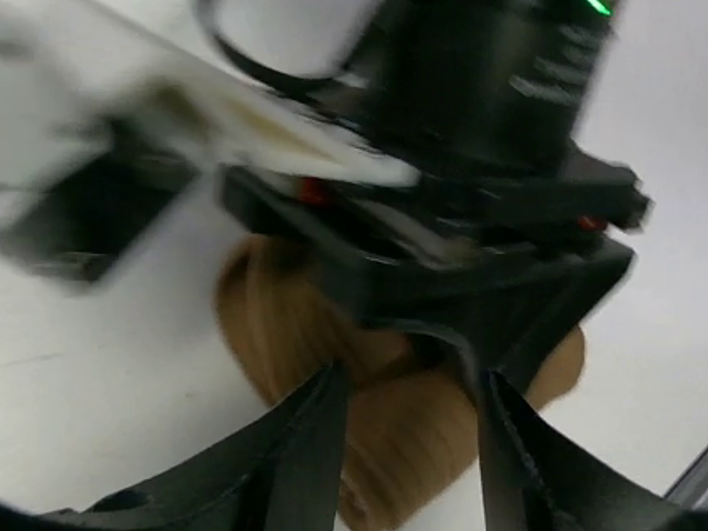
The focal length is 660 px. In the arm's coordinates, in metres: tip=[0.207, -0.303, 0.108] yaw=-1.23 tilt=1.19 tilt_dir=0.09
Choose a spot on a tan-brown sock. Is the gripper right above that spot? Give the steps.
Tan-brown sock: pixel (411, 416)
Where the gripper would land: (278, 409)
Error right in the image ≈ 0.033 m
Error up in the image ≈ -0.002 m
Image right, in the arm's axes = (cos(yaw), sin(yaw)) = (cos(-1.23), sin(-1.23)) = (0.334, -0.942)
Image up, in the arm's axes = (-sin(yaw), cos(yaw)) = (0.942, 0.334)
Move = error right × image right + error up × image up = 0.033 × (0.334, -0.942) + (-0.002) × (0.942, 0.334) = (0.009, -0.032) m
New position = tip + move = (0.207, -0.303) + (0.009, -0.032) = (0.216, -0.335) m
Distance to move = √(0.009² + (-0.032)²) = 0.033 m
Lined up (within 0.02 m)? 0.033 ≥ 0.02, so no
